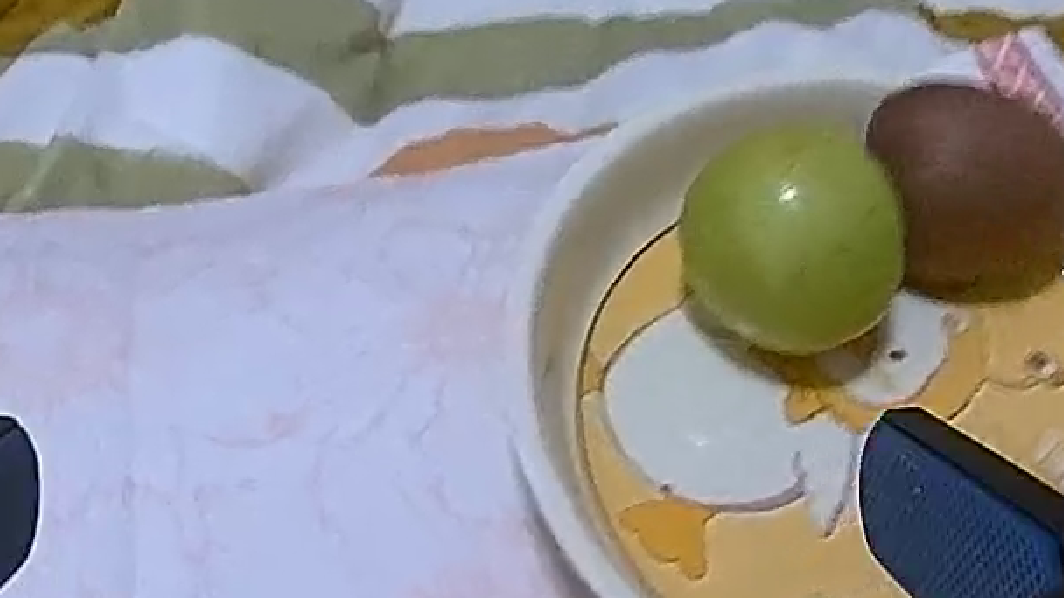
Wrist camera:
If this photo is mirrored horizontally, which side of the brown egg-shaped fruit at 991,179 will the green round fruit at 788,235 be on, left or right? Right
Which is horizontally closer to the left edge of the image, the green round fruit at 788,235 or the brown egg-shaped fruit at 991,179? The green round fruit
